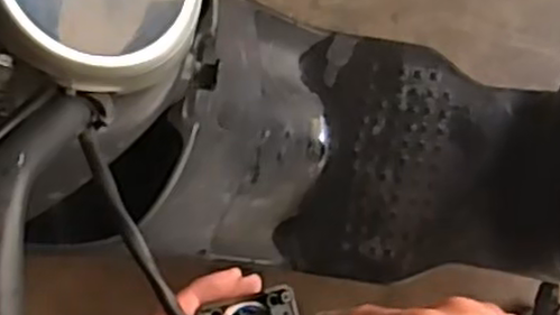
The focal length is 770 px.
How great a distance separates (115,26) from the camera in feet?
1.349

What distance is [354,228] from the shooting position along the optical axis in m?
1.122

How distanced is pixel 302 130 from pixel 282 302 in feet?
2.279

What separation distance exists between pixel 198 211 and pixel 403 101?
368mm

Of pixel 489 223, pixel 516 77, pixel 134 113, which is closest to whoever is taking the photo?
pixel 134 113

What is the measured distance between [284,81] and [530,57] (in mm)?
547

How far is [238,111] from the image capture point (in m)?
0.983

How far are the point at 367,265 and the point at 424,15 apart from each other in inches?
22.89

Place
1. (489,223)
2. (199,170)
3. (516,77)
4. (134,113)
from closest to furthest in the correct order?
(134,113)
(199,170)
(489,223)
(516,77)

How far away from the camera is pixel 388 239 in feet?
3.704

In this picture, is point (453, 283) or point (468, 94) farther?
point (453, 283)

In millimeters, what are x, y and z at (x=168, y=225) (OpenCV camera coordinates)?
(-129, 80, 925)

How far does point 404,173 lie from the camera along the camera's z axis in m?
1.135

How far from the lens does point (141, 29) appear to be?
0.419 meters

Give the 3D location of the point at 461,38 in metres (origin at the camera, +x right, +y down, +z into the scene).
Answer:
(0.350, -0.230, 1.452)

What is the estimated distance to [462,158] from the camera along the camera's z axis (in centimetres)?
112.2

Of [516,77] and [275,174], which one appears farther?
[516,77]

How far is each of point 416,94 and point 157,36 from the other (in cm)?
77.0

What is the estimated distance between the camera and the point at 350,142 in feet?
3.771

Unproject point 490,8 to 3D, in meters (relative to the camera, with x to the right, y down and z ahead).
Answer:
(0.424, -0.301, 1.510)

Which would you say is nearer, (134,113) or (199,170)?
(134,113)

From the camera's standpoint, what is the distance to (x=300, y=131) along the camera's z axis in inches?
43.79

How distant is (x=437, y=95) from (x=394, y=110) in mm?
68
